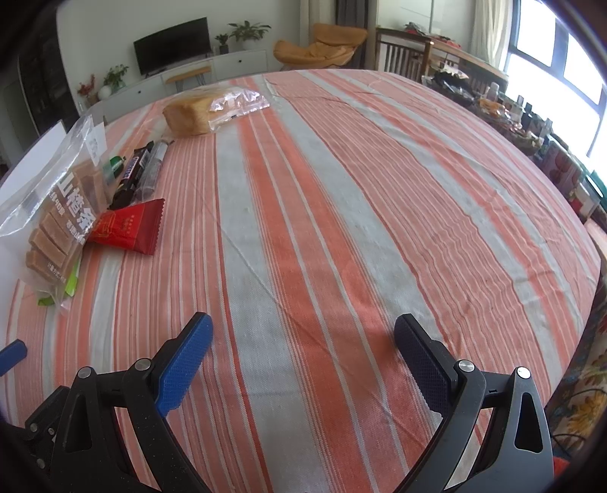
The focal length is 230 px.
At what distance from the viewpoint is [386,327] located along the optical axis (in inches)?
4.45

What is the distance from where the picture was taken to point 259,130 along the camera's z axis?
243 millimetres

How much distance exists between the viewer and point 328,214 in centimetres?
16.0

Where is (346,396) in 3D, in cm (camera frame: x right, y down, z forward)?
(2.2, 6.9, 9.3)

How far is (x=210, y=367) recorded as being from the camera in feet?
0.336

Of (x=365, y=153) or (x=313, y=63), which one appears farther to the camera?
(x=313, y=63)

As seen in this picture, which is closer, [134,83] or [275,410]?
[275,410]

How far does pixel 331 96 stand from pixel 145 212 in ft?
1.063

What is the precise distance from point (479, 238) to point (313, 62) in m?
1.893

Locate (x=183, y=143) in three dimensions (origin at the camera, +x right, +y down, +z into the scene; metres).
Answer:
(-0.142, -0.129, 0.238)

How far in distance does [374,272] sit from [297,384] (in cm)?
7.6

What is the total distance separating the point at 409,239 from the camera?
0.482 feet

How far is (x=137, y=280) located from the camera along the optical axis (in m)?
0.131

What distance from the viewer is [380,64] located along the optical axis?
163.4cm

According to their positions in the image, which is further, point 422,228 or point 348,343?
point 422,228

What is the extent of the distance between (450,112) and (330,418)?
1.627 feet

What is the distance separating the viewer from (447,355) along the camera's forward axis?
0.070 m
